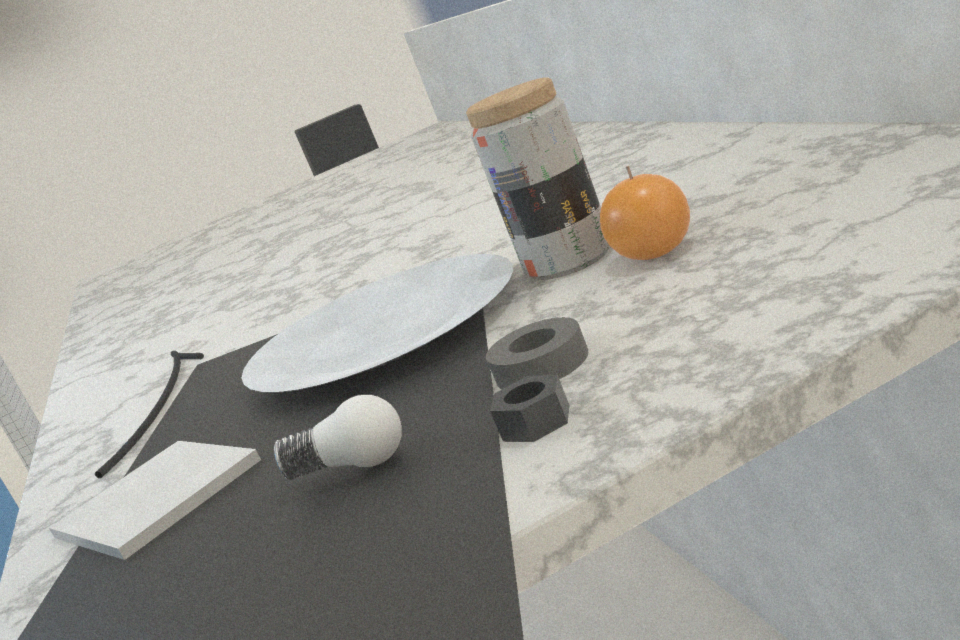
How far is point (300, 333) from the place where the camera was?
88.3cm

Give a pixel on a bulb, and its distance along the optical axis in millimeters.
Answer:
(343, 439), 574 millimeters

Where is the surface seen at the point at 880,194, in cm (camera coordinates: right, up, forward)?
(27.9, 8.7, 69.8)

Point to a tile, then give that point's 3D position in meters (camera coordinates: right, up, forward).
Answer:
[153, 497], at (-0.215, -0.117, 0.660)

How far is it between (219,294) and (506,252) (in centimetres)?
47.7

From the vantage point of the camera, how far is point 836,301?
567mm

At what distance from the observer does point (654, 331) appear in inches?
24.61

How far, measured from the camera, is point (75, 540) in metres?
0.654

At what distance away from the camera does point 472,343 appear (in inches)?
28.70

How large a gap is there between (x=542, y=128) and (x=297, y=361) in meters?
0.277

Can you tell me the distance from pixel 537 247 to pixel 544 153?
75 millimetres

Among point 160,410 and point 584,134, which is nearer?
point 160,410

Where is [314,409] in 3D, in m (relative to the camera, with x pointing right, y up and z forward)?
(-0.120, -0.065, 0.726)

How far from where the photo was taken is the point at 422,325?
0.800 m

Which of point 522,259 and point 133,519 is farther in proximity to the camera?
point 522,259

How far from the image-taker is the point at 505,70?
159.0cm

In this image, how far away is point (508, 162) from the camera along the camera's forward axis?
0.763 meters

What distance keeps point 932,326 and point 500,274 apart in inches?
14.23

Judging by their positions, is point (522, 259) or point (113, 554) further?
point (522, 259)
